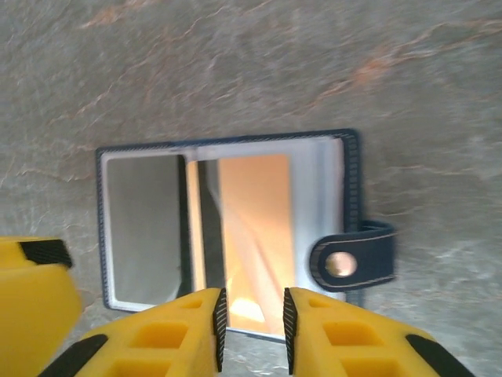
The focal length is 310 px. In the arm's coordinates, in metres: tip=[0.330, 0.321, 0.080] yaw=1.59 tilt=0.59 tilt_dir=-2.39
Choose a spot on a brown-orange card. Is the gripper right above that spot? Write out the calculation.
Brown-orange card: pixel (251, 228)
Going straight down, the gripper lands at: (301, 259)
Gap right in the picture: about -0.026 m
Gap up in the picture: about 0.012 m
Picture right, in the arm's axes = (cos(yaw), sin(yaw)) = (cos(1.59), sin(1.59)) = (-0.019, 1.000)
Picture up, in the arm's axes = (-sin(yaw), cos(yaw)) = (-1.000, -0.019)
Move = gap right * picture right + gap up * picture up = -0.026 * (-0.019, 1.000) + 0.012 * (-1.000, -0.019) = (-0.012, -0.026) m
Goal = tip + move = (0.330, 0.321) + (-0.012, -0.026) = (0.318, 0.295) m
Distance to move = sqrt((-0.012)^2 + (-0.026)^2) = 0.029 m
Lined up (within 0.02 m)? 0.029 >= 0.02, so no
